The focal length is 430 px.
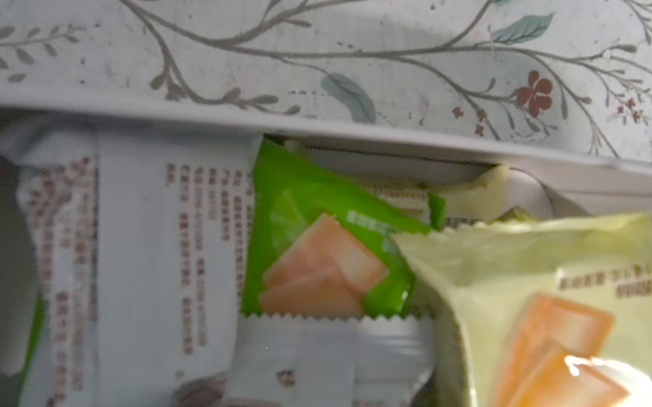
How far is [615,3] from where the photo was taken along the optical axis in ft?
0.573

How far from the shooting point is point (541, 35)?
0.163 m

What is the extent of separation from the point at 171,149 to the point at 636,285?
0.312 ft

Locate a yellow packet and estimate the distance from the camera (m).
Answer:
(549, 341), 0.085 m

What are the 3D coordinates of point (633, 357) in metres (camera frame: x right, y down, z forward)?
(0.060, 0.028, 0.091)

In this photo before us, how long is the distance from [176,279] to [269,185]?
28 millimetres

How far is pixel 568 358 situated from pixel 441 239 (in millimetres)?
31

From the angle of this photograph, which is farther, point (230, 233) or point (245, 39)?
point (245, 39)

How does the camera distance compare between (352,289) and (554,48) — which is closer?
(352,289)

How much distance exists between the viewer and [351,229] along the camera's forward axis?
3.70 inches

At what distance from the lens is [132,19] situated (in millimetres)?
112

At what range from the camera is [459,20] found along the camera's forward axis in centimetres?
15.0

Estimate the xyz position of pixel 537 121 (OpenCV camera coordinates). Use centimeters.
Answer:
(7.7, -2.9, 16.4)

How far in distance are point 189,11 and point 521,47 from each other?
0.382ft

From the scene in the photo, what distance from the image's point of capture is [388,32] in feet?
0.461

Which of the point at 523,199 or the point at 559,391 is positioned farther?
the point at 523,199

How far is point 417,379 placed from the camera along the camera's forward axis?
0.274 ft

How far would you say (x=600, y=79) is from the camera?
0.174 metres
